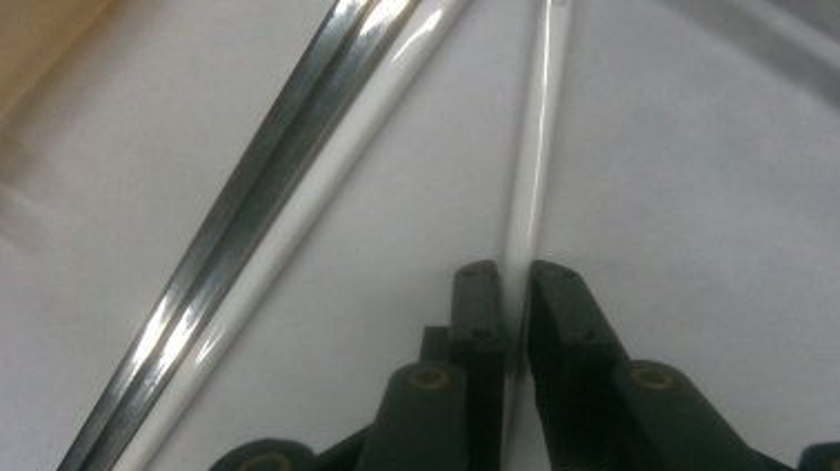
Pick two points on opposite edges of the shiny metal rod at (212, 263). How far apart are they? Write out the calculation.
Actual size ≈ 1.2 cm
Opposite edges: (190, 248), (235, 278)
Size in the image = √((235 - 190)² + (278 - 248)²) = 54 px
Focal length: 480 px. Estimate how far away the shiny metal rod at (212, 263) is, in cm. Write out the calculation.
Distance from the camera = focal length · actual size / size in the image = 480 · 1.2 / 54 = 10.7 cm
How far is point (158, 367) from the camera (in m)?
0.11
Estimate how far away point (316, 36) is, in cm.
10.9
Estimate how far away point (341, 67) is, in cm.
10.9
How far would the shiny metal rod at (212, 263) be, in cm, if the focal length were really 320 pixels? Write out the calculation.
Distance from the camera = focal length · actual size / size in the image = 320 · 1.2 / 54 = 7.1 cm
